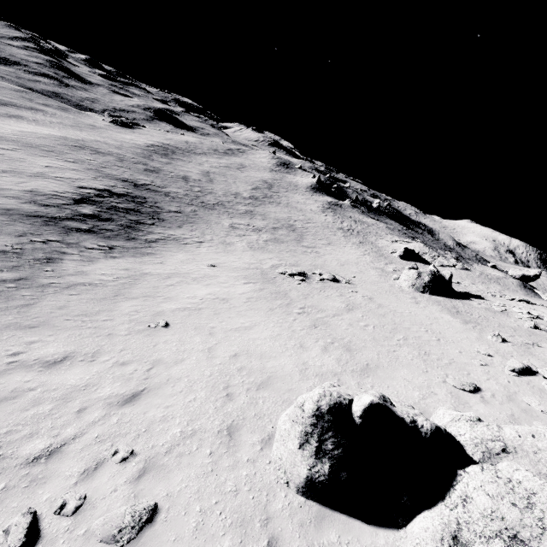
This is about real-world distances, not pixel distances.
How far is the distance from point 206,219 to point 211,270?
65.8 feet

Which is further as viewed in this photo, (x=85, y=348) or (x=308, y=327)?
(x=308, y=327)

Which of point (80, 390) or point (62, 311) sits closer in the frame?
point (80, 390)

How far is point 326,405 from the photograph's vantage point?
237 inches

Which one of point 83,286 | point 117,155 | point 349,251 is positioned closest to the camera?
point 83,286

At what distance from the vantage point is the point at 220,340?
1241 cm

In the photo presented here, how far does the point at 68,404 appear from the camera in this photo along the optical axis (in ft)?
25.9

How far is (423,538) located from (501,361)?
11911 millimetres

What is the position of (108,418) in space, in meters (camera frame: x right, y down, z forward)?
(-4.60, 4.05, 7.64)

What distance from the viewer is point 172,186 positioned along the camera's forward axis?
49.8m

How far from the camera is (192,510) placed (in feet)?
18.8

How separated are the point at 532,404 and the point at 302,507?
32.2 ft

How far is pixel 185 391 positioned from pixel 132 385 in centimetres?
173

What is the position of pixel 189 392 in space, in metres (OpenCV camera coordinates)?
(-2.77, 3.92, 9.00)

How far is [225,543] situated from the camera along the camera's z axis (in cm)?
527

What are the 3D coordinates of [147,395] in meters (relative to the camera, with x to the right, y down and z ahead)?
(-3.99, 3.85, 8.65)

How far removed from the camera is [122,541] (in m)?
5.08

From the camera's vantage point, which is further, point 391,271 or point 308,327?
point 391,271

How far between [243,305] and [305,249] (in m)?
23.9

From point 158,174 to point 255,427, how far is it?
5651 cm

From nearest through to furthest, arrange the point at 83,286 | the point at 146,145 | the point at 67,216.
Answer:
the point at 83,286 → the point at 67,216 → the point at 146,145

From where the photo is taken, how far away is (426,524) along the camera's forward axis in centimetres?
532

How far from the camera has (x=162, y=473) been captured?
639 cm
